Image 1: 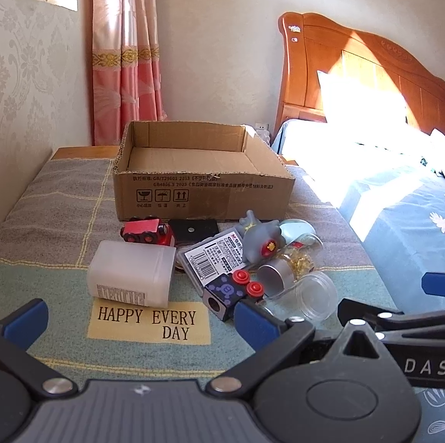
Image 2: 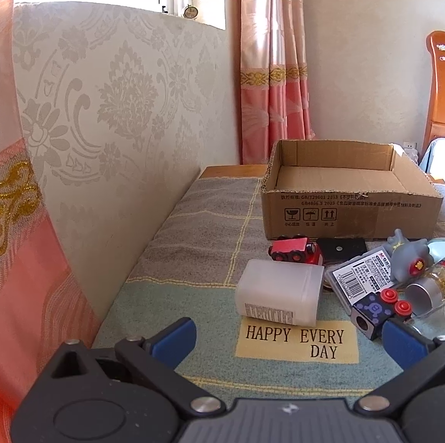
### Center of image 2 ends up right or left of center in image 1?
left

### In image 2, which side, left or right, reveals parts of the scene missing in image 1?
left

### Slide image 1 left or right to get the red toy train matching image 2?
right

